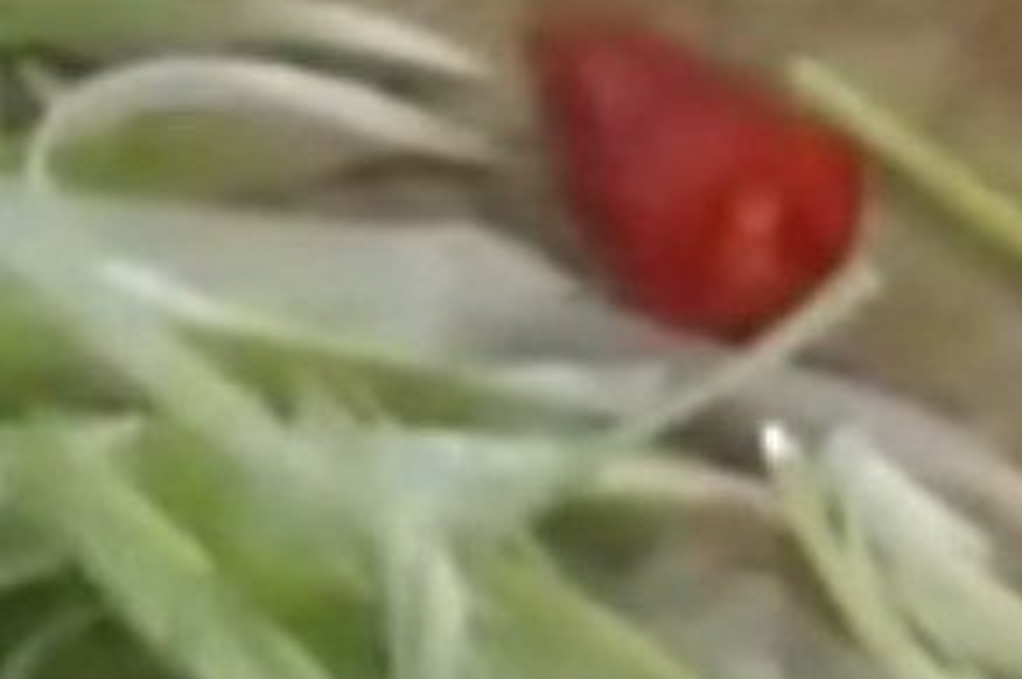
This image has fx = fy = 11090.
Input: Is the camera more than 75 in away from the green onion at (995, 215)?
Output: no
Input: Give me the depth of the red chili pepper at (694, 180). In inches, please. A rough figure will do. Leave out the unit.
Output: 30
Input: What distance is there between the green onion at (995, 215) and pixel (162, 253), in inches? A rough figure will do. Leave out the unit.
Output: 2
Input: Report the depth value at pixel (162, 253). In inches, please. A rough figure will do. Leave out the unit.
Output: 30
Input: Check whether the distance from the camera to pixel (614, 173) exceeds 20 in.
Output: yes
